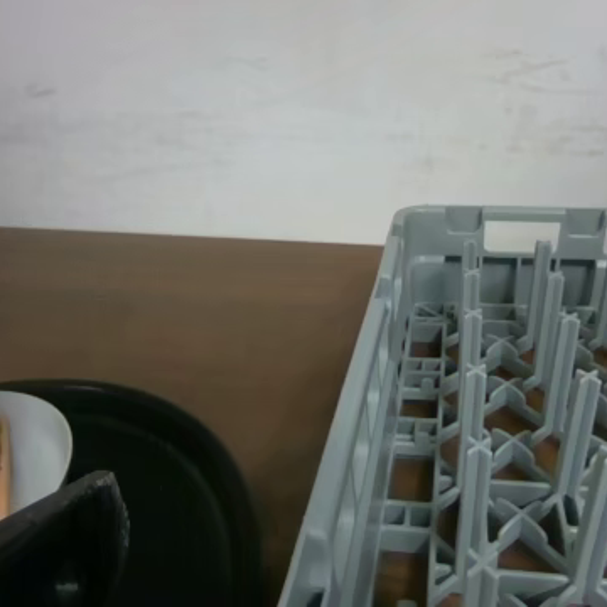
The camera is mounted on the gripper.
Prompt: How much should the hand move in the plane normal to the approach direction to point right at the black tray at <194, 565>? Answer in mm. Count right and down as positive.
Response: -97, 166

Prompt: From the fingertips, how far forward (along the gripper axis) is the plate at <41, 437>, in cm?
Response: 20.5

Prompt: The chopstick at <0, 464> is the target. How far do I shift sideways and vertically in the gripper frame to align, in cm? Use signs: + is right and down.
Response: -22.5, 14.7

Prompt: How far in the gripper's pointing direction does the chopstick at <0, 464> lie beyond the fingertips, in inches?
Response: 6.9

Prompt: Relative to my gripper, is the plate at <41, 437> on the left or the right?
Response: left

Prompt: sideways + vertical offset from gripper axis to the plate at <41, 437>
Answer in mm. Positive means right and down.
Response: -219, 151

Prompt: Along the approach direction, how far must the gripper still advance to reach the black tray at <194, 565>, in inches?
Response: 4.9

